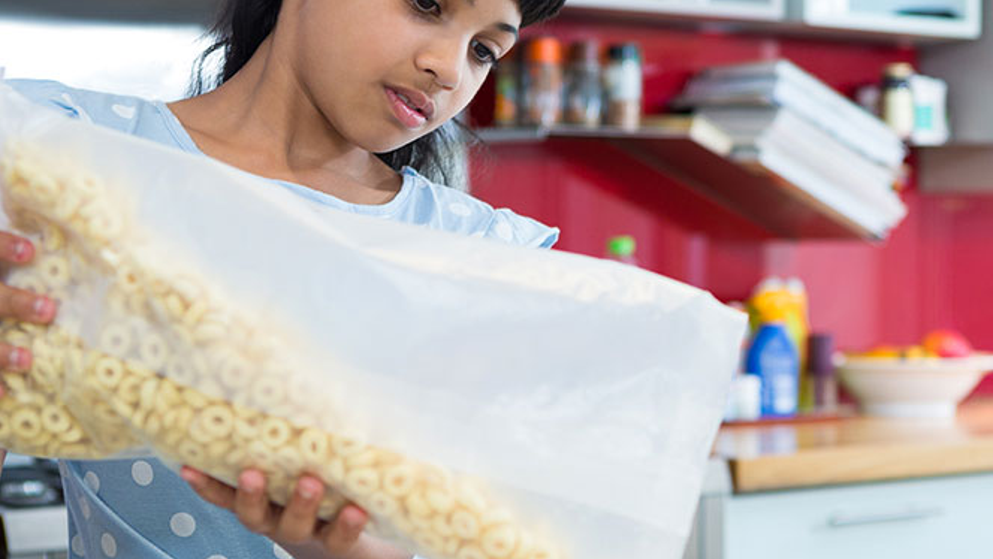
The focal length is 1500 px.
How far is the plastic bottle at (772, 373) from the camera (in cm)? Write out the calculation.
Edges: (772, 321), (772, 417)
True size ≈ 16.5 cm
Apparent size = 417 − 321 = 96 px
Depth = focal length × true size ÷ apparent size = 1500 × 16.5 ÷ 96 = 257.8 cm
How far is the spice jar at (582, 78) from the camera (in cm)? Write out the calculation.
Edges: (587, 39), (582, 128)
True size ≈ 14.3 cm
Apparent size = √((587 − 582)² + (128 − 39)²) = 89 px
Depth = focal length × true size ÷ apparent size = 1500 × 14.3 ÷ 89 = 241.0 cm
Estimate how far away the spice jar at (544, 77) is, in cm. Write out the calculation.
Edges: (545, 36), (540, 128)
True size ≈ 14.3 cm
Apparent size = √((545 − 540)² + (128 − 36)²) = 92 px
Depth = focal length × true size ÷ apparent size = 1500 × 14.3 ÷ 92 = 233.2 cm
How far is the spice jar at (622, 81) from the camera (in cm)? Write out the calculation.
Edges: (622, 42), (622, 131)
True size ≈ 14.3 cm
Apparent size = 131 − 42 = 89 px
Depth = focal length × true size ÷ apparent size = 1500 × 14.3 ÷ 89 = 241.0 cm
